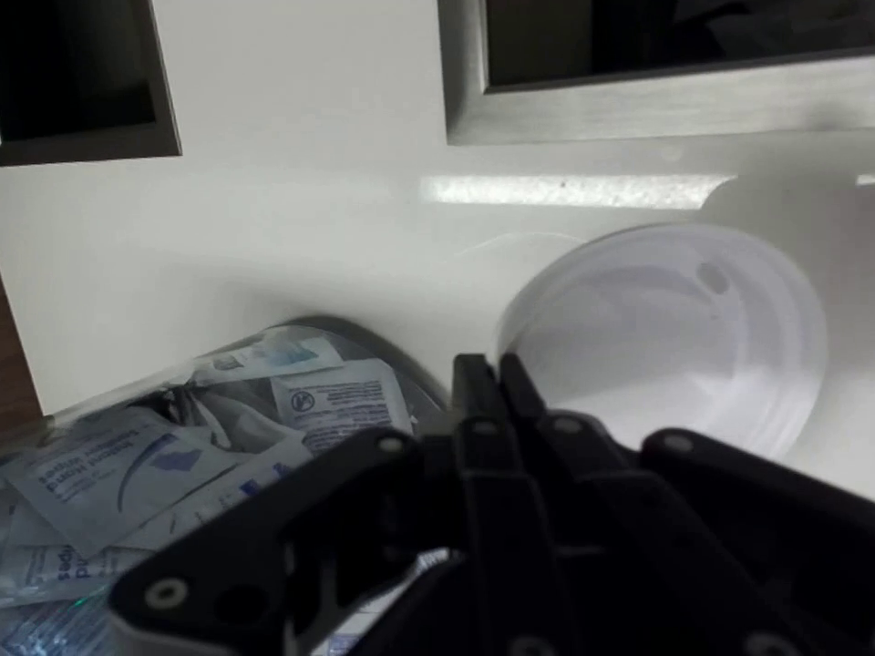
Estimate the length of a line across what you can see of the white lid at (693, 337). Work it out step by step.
Real span ≈ 8.6 cm
Opposite edges: (500, 324), (826, 347)
Span in the image = √((826 - 500)² + (347 - 324)²) = 327 px
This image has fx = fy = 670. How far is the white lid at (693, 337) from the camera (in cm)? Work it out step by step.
Distance = focal length · real span / span in the image = 670 · 8.6 / 327 = 17.6 cm
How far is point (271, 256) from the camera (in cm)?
33.8
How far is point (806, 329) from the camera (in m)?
0.174
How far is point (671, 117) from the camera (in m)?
0.187
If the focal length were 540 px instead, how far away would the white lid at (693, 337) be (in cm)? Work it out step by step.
Distance = focal length · real span / span in the image = 540 · 8.6 / 327 = 14.2 cm
